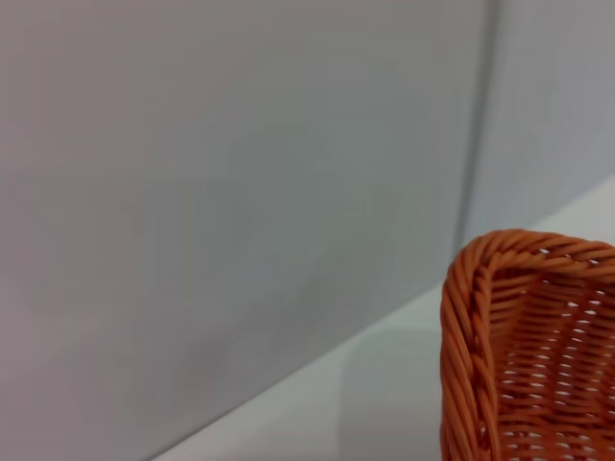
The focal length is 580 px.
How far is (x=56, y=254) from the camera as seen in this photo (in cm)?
24.0

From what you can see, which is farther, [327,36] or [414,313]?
[414,313]

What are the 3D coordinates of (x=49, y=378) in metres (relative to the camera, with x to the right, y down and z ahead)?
(-0.121, 0.070, 0.285)

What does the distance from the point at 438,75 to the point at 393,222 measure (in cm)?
10.7

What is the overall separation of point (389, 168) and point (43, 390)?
0.224 meters

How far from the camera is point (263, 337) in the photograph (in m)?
0.383

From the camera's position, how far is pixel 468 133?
0.386 m

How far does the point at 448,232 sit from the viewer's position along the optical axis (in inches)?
17.25

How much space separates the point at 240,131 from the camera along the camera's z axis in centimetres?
25.9

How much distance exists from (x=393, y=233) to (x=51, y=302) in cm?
23.0

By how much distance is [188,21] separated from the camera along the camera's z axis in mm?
211

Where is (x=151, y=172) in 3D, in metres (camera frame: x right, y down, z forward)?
(-0.062, -0.025, 0.243)

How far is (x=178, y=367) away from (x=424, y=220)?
0.195 metres

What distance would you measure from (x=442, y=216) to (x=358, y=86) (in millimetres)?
163

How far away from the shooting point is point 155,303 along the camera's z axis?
296 millimetres

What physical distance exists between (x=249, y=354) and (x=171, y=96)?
20.6 cm

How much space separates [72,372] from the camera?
0.292 metres

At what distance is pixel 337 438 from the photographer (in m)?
0.339

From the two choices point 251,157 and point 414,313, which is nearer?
point 251,157

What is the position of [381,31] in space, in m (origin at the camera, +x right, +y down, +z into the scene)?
(0.038, -0.095, 0.278)

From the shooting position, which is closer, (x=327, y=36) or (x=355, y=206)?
(x=327, y=36)
